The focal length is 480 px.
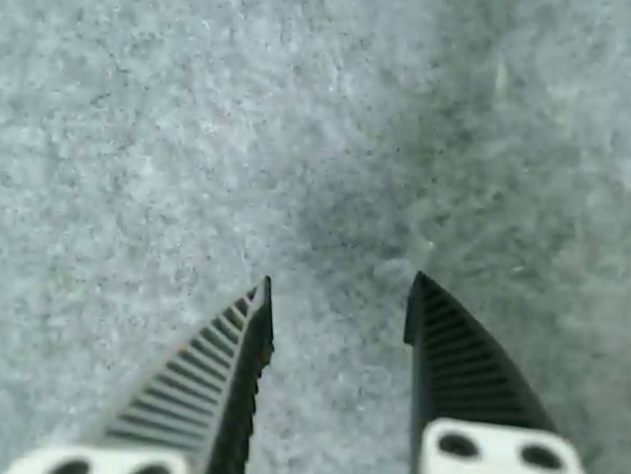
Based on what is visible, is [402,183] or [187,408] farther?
[402,183]

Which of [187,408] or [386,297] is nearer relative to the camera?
[187,408]

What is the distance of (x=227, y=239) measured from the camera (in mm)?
154

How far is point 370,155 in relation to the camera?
0.150 m

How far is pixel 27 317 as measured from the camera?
159 millimetres

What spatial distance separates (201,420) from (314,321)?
0.074m

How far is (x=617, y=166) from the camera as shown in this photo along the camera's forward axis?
146mm

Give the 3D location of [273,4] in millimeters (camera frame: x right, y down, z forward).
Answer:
(-13, -72, 151)

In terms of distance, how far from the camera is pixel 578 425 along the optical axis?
0.492ft

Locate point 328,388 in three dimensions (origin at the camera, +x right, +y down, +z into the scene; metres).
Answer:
(0.004, 0.048, 0.154)

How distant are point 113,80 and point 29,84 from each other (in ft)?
0.089

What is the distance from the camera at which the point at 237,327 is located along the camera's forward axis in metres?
0.111

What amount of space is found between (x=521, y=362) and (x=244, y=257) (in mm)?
93

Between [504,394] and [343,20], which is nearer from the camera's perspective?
[504,394]

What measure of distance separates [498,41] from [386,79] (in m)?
0.036

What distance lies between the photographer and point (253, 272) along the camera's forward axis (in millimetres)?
154

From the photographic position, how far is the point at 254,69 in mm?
151

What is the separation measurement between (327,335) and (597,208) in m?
0.092

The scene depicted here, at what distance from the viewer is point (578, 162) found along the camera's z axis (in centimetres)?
14.7

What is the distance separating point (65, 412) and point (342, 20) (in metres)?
0.154

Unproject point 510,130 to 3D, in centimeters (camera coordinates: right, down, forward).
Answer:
(6.0, -3.3, 14.7)
